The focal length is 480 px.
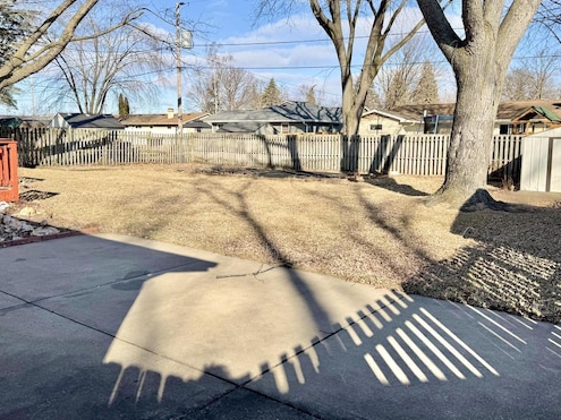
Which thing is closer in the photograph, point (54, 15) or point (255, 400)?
point (255, 400)

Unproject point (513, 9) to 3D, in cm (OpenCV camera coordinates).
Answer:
(456, -392, 894)

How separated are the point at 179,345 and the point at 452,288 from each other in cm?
277

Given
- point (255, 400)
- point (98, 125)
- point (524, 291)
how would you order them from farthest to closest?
point (98, 125) → point (524, 291) → point (255, 400)

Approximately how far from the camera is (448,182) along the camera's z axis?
9.78 meters

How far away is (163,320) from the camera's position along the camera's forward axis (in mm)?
4003

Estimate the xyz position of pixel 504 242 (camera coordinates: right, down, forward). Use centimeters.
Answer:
(319, 47, 664)

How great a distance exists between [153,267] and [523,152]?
492 inches

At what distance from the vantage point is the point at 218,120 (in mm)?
44790

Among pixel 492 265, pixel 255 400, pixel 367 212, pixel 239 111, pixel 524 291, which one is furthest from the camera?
pixel 239 111

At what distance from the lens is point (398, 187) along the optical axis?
1402 centimetres

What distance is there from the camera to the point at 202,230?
24.9ft

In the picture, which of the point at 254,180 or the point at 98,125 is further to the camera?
the point at 98,125

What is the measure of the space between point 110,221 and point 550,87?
6692cm

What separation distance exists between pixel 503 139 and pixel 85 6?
12854mm

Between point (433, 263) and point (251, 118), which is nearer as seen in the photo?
point (433, 263)

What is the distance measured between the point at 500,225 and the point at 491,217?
2.37ft

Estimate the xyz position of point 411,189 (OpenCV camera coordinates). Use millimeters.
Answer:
(3801, -593, 13550)

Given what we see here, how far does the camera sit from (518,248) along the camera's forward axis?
6.29 m

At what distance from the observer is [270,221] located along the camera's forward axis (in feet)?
27.5

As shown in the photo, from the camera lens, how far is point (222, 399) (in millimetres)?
2788

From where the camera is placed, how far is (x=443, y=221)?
27.3 feet

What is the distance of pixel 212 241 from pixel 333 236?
72.3 inches
